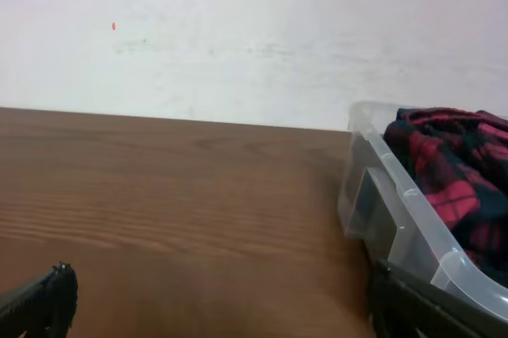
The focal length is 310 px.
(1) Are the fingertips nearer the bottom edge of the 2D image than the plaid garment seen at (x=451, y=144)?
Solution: Yes.
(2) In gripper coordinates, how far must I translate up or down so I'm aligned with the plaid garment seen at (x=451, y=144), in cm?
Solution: 2cm down.
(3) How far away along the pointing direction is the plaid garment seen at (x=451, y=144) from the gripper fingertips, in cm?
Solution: 17cm.
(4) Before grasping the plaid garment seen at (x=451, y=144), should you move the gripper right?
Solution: Yes.
